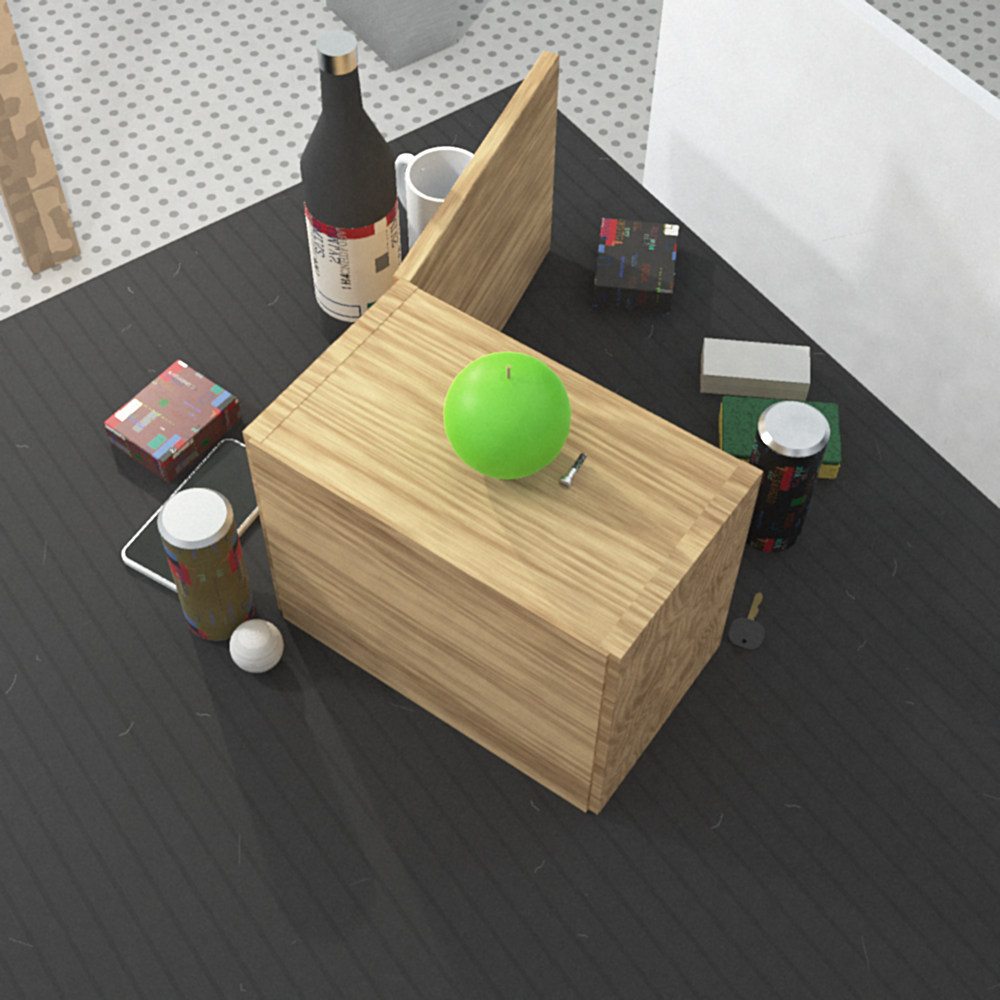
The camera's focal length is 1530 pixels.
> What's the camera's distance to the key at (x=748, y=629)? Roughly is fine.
The key at (x=748, y=629) sits about 1.2 m away.
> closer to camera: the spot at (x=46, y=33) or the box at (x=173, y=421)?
The box at (x=173, y=421) is the nearer one.
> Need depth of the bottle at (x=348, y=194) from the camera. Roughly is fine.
Around 1.2 m.
